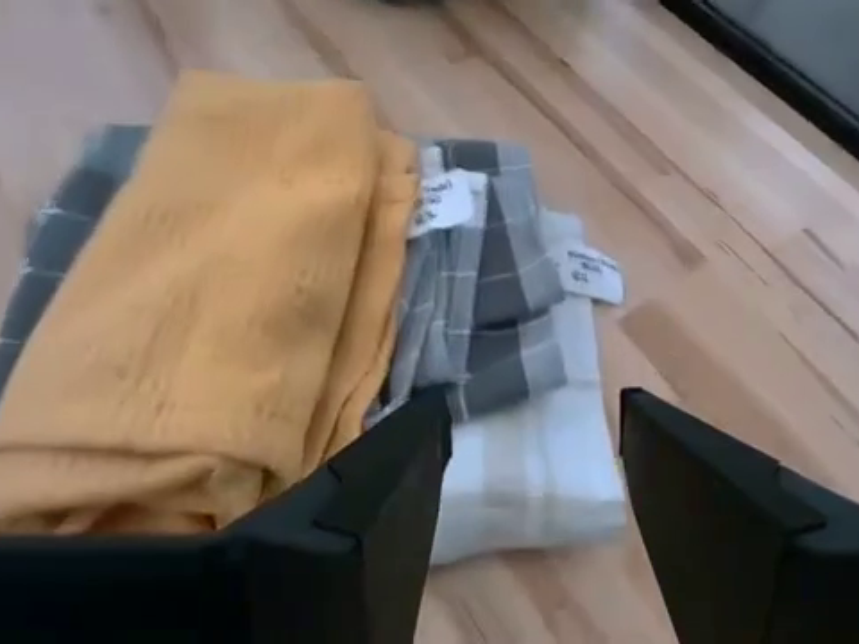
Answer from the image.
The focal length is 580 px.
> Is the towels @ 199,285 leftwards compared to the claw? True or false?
true
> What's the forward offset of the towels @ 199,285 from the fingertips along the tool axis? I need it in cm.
about 13.7 centimetres
